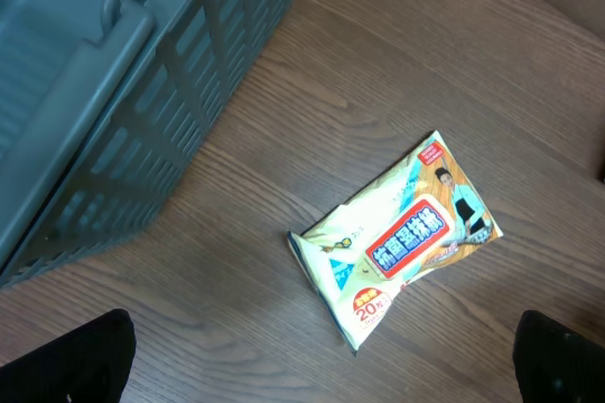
To face the grey slatted basket at (76, 151) head-on, the hand should translate 0.094 m left and 0.028 m up.
From the end effector fingertips to the packet at (410, 225) it is 0.289 m.
As far as I can tell, the grey slatted basket at (76, 151) is 0.142 m from the camera.
